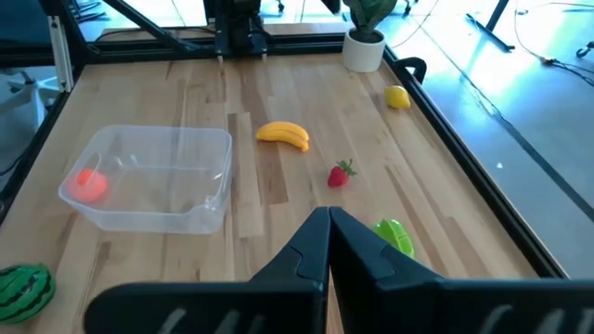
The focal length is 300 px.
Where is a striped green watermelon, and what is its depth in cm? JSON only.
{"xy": [28, 283], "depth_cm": 31.7}
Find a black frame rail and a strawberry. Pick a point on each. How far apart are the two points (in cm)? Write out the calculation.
Black frame rail: at (168, 49), depth ≈ 70.6 cm
Strawberry: at (341, 172), depth ≈ 48.6 cm
Gap across the image ≈ 47.2 cm
Depth gap = 70.6 - 48.6 = 22.0 cm
Total distance = √(gap across the image² + depth gap²) = √(47.2² + 22.0²) = 52.1 cm
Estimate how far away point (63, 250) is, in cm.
39.1
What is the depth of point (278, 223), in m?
0.445
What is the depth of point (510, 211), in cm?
46.7
